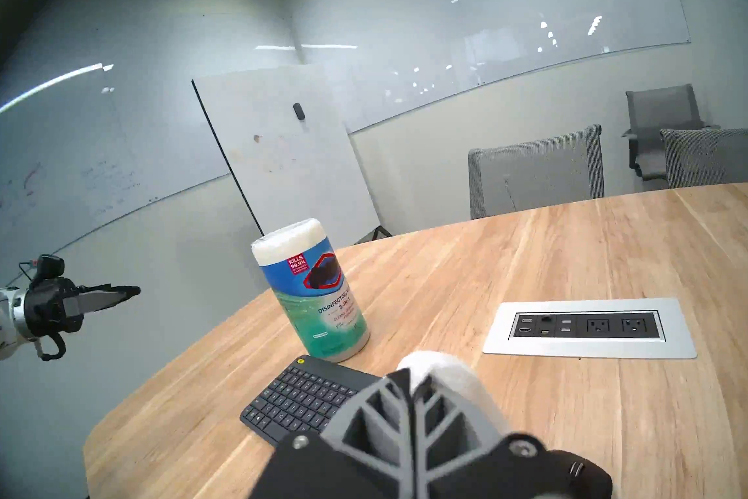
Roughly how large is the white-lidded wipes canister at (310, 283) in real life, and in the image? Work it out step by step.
Real span ≈ 21.7 cm
Endpoints: (281, 228), (349, 357)
Span in the image = √((349 − 281)² + (357 − 228)²) = 146 px
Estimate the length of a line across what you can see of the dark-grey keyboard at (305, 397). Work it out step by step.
Real span ≈ 13.9 cm
Endpoints: (263, 438), (340, 365)
Span in the image = √((340 − 263)² + (438 − 365)²) = 106 px
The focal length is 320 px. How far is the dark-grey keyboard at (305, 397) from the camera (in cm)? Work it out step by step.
Depth = focal length × real span ÷ span in the image = 320 × 13.9 ÷ 106 = 42.0 cm
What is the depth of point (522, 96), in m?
2.141
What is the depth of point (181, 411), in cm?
51.6
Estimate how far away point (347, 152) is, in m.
2.701
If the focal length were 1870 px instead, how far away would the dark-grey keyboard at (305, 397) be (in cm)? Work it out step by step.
Depth = focal length × real span ÷ span in the image = 1870 × 13.9 ÷ 106 = 245.2 cm
